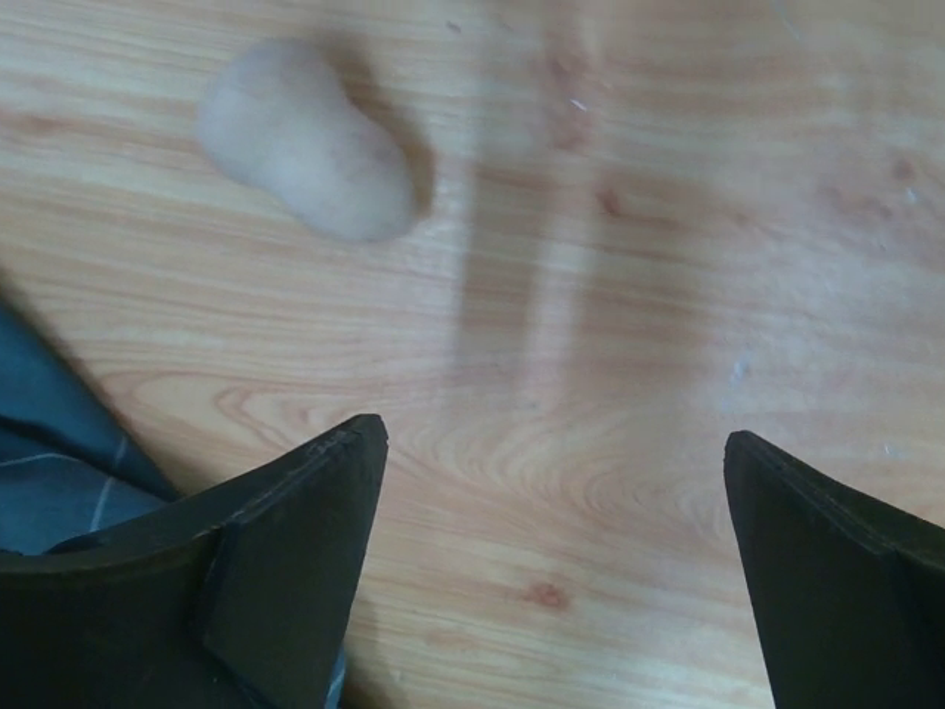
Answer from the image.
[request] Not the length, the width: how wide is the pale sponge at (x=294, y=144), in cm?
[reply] Close to 3.0 cm.
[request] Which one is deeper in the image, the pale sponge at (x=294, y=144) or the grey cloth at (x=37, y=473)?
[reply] It would be the grey cloth.
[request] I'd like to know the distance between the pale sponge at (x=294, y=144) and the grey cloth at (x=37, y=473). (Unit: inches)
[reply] roughly 5.8 in
